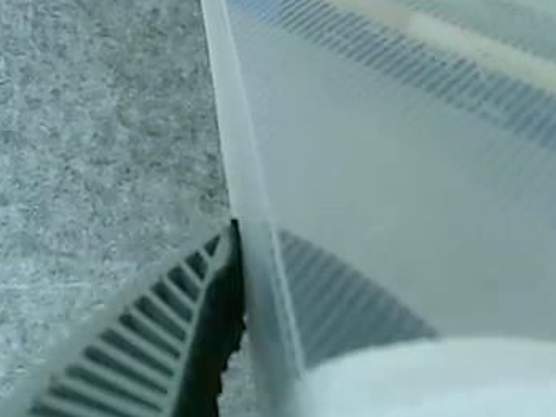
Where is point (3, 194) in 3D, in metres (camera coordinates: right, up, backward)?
(-0.096, 0.005, -0.261)

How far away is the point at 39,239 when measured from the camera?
0.264 m

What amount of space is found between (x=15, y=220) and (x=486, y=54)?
0.172 metres

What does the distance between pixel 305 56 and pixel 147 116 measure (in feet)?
0.302

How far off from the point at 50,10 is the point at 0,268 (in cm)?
9.3

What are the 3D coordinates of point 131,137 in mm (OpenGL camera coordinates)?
(-52, 25, -259)

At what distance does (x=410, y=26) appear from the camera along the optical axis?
0.621ft

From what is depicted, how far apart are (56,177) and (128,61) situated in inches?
1.91

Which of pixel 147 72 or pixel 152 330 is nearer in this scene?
pixel 152 330

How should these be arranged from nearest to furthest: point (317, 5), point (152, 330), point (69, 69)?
point (152, 330) < point (317, 5) < point (69, 69)

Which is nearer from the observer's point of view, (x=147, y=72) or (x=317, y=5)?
(x=317, y=5)

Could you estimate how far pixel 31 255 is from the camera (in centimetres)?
26.5

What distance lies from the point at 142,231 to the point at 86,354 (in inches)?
7.25

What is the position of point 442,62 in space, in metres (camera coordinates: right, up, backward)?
(0.043, 0.039, -0.186)

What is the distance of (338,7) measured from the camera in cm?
19.0

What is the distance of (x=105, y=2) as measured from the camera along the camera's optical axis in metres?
0.250

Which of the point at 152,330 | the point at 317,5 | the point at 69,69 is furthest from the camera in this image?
the point at 69,69

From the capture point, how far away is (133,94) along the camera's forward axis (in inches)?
10.08

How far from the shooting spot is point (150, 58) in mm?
254

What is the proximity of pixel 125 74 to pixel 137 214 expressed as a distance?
50 millimetres

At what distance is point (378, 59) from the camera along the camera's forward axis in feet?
0.606

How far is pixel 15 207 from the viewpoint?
10.29 inches
